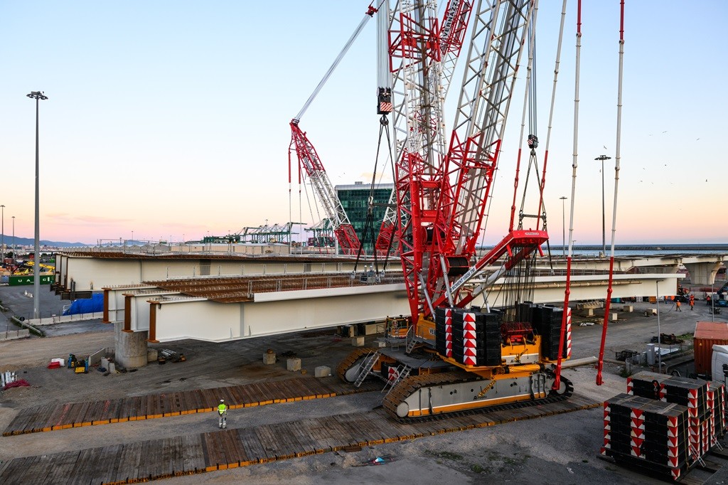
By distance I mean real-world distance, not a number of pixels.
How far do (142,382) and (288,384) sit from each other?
8163 millimetres

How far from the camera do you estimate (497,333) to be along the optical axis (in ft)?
64.3

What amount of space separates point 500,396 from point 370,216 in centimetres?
1565

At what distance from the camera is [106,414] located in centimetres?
1980

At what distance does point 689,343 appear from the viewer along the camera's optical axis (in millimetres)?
36656

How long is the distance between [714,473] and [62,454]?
21877mm

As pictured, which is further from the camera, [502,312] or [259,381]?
[259,381]

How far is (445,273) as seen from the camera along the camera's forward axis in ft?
79.3

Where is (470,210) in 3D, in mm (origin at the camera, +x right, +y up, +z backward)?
(6136, 1867, -26656)

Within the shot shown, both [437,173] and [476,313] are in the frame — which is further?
[437,173]

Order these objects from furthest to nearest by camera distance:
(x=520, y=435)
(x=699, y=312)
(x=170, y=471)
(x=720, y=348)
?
(x=699, y=312), (x=720, y=348), (x=520, y=435), (x=170, y=471)

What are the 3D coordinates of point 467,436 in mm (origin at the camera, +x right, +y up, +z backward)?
(4085, -7651, -18234)

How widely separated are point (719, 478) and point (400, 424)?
10.7 m

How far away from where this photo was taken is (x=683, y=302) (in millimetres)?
62156

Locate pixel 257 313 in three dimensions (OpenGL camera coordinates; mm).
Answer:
(-5431, -3651, -23594)

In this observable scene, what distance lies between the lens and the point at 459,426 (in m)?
19.0

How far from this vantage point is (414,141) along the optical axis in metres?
44.5

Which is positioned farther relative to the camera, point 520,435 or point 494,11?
point 494,11

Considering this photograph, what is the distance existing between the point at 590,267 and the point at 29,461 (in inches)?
2020

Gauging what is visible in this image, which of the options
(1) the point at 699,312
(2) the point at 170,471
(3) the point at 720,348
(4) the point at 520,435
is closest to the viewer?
(2) the point at 170,471

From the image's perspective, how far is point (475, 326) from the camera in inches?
766

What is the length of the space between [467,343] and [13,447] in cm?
1748

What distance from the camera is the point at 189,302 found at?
2148cm
